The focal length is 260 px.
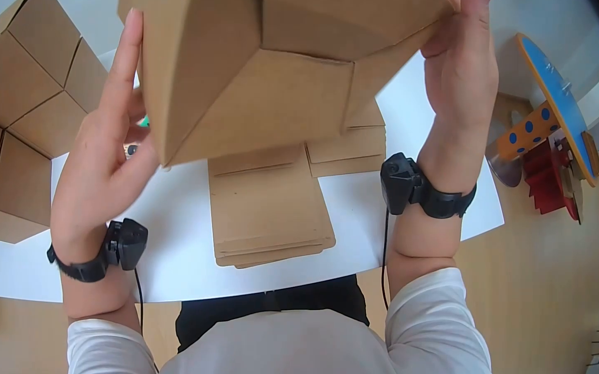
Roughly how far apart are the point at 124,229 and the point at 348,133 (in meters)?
0.349

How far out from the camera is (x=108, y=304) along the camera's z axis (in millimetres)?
219

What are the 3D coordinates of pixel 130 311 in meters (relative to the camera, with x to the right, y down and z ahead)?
(-0.222, 0.169, 0.258)

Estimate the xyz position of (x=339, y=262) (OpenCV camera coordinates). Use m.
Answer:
(0.059, 0.107, 0.353)

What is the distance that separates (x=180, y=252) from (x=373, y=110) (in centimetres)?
38.5

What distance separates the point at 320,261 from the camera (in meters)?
0.349

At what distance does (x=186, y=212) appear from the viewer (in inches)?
13.46

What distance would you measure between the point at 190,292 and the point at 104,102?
284mm

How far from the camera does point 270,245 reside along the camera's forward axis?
13.33 inches

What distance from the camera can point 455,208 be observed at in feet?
0.706

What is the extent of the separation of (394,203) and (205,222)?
9.81 inches

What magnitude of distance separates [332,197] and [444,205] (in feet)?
0.617

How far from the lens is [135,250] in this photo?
8.14 inches

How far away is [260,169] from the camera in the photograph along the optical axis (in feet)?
1.236

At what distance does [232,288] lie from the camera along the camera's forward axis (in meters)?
0.319

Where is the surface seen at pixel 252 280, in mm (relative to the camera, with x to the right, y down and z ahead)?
(-61, 127, 325)

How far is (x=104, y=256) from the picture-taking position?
0.603ft
